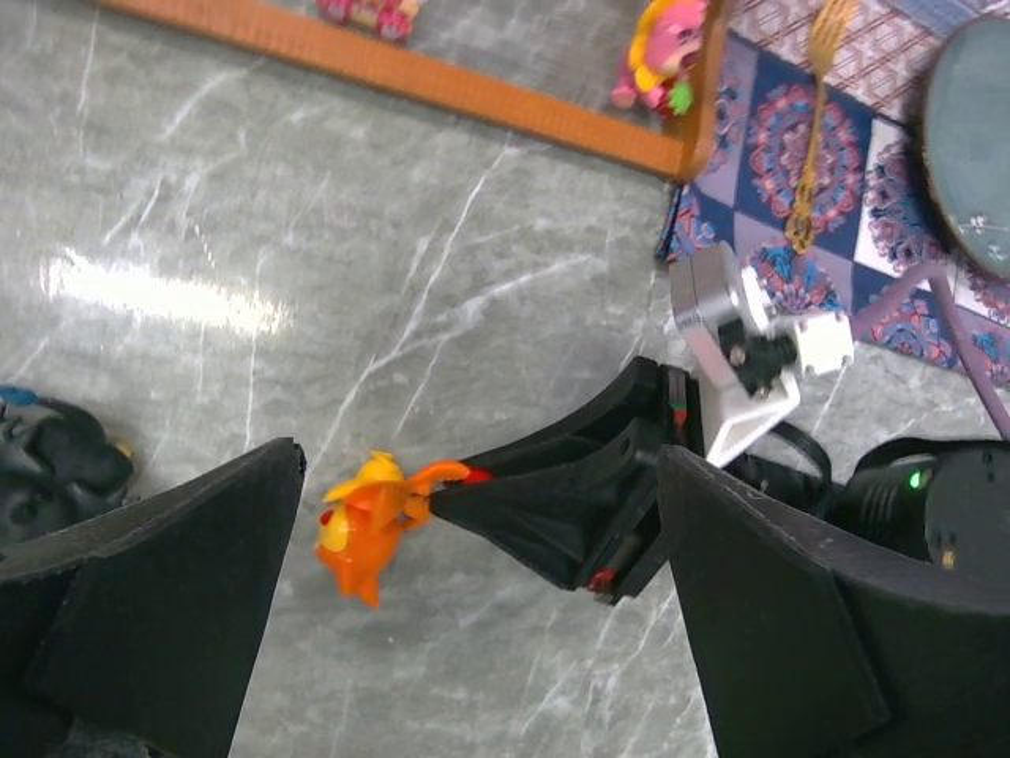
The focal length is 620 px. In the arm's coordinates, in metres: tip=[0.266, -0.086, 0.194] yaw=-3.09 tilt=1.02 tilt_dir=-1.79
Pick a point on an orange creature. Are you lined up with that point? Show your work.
Orange creature: at (384, 504)
Spot straight below the gripper: (353, 442)
Offset right in the picture ≈ 0.009 m
Offset up in the picture ≈ -0.027 m
Picture right, in the arm's axes = (cos(yaw), sin(yaw)) = (cos(-3.09), sin(-3.09)) = (-0.999, -0.052)
Picture up, in the arm's axes = (-sin(yaw), cos(yaw)) = (0.052, -0.999)
Move = offset right × picture right + offset up × picture up = 0.009 × (-0.999, -0.052) + (-0.027) × (0.052, -0.999) = (-0.010, 0.027) m
Goal = tip + move = (0.266, -0.086) + (-0.010, 0.027) = (0.256, -0.059) m
Distance to move = √((-0.010)² + 0.027²) = 0.029 m
Lined up (within 0.02 m)? 0.029 ≥ 0.02, so no
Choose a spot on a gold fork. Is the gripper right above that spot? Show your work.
Gold fork: at (797, 229)
Spot straight below the gripper: (353, 442)
Offset right in the picture ≈ 0.299 m
Offset up in the picture ≈ 0.150 m
Picture right, in the arm's axes = (cos(yaw), sin(yaw)) = (cos(-3.09), sin(-3.09)) = (-0.999, -0.052)
Picture up, in the arm's axes = (-sin(yaw), cos(yaw)) = (0.052, -0.999)
Move = offset right × picture right + offset up × picture up = 0.299 × (-0.999, -0.052) + 0.150 × (0.052, -0.999) = (-0.291, -0.165) m
Goal = tip + move = (0.266, -0.086) + (-0.291, -0.165) = (-0.025, -0.251) m
Distance to move = √((-0.291)² + (-0.165)²) = 0.335 m
Lined up (within 0.02 m)? 0.335 ≥ 0.02, so no
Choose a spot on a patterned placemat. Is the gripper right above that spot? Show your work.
Patterned placemat: at (878, 225)
Spot straight below the gripper: (353, 442)
Offset right in the picture ≈ 0.382 m
Offset up in the picture ≈ 0.166 m
Picture right, in the arm's axes = (cos(yaw), sin(yaw)) = (cos(-3.09), sin(-3.09)) = (-0.999, -0.052)
Picture up, in the arm's axes = (-sin(yaw), cos(yaw)) = (0.052, -0.999)
Move = offset right × picture right + offset up × picture up = 0.382 × (-0.999, -0.052) + 0.166 × (0.052, -0.999) = (-0.373, -0.186) m
Goal = tip + move = (0.266, -0.086) + (-0.373, -0.186) = (-0.107, -0.272) m
Distance to move = √((-0.373)² + (-0.186)²) = 0.417 m
Lined up (within 0.02 m)? 0.417 ≥ 0.02, so no
